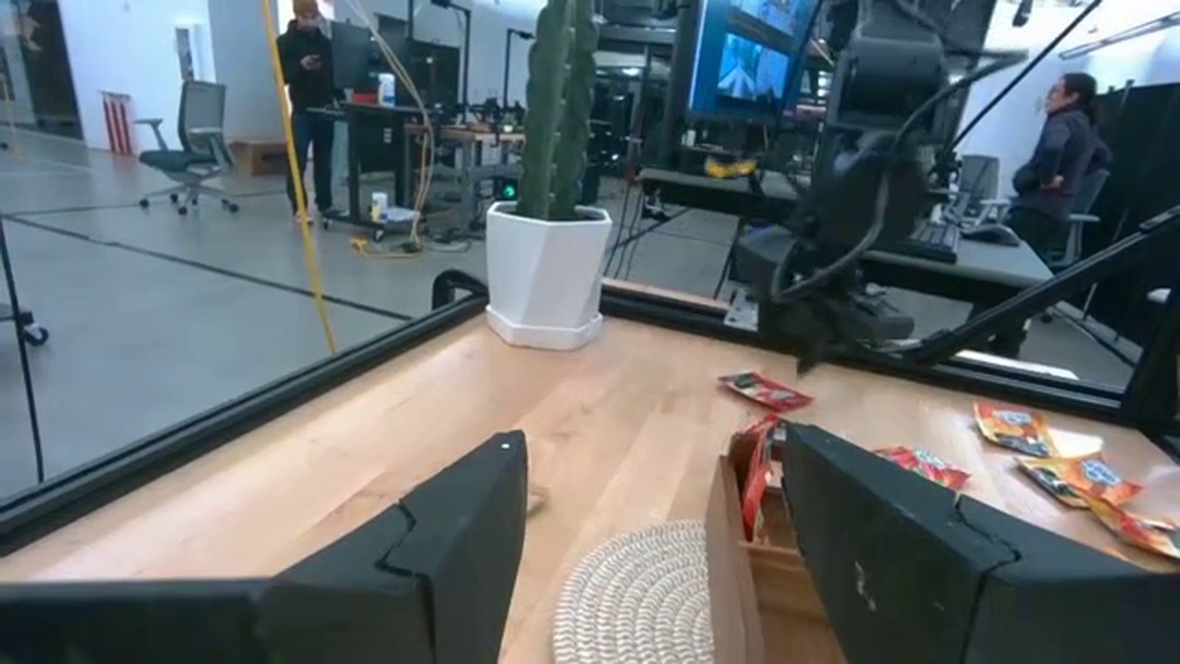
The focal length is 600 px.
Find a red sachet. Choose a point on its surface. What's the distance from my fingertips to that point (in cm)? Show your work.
Where the fingertips would meet: at (650, 442), depth ≈ 11.0 cm
Red sachet: at (747, 384), depth ≈ 60.6 cm
Ahead = object depth − fingertip depth = 60.6 − 11.0 = 49.6 cm
Right of the fingertips ≈ 14.4 cm
Down from the fingertips ≈ 2.8 cm
Distance = √(ahead² + right² + down²) = √(49.6² + 14.4² + 2.8²) = 51.7 cm
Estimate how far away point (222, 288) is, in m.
3.10
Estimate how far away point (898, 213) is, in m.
0.40
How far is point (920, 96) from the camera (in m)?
0.43
